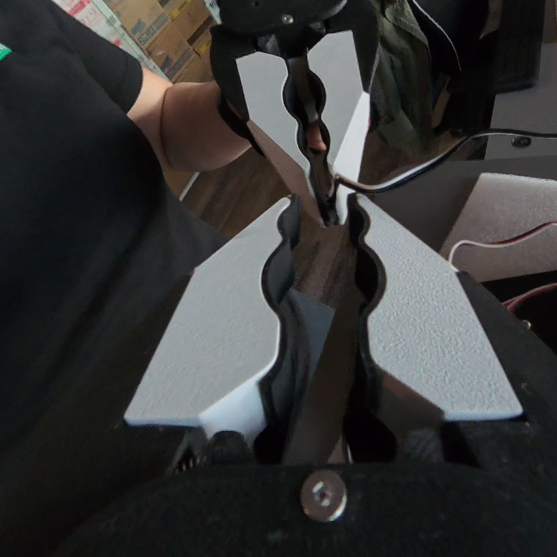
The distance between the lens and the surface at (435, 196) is 28.2 centimeters.
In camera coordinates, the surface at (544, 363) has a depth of 6.8 centimeters.
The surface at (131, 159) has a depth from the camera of 29.9 centimeters.
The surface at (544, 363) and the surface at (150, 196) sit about 30.1 centimeters from each other.
